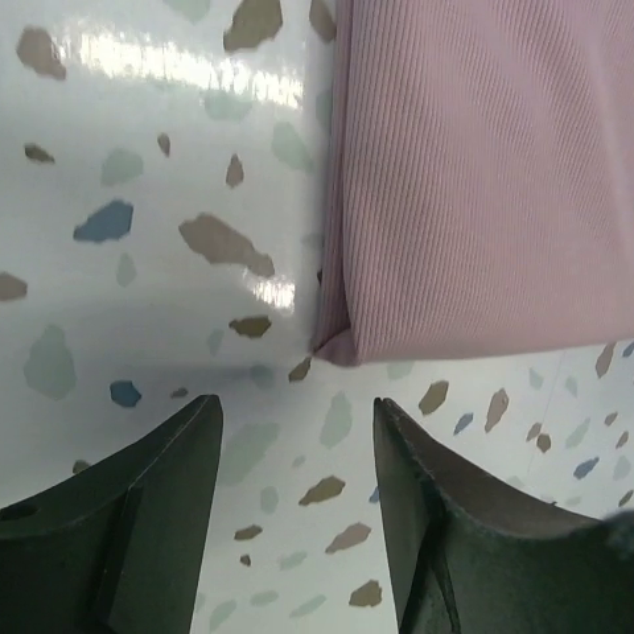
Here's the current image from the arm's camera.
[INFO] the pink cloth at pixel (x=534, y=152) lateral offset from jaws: 3.1 inches to the right
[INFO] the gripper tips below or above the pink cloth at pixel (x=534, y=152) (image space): below
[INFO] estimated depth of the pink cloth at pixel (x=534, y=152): 6.8 inches
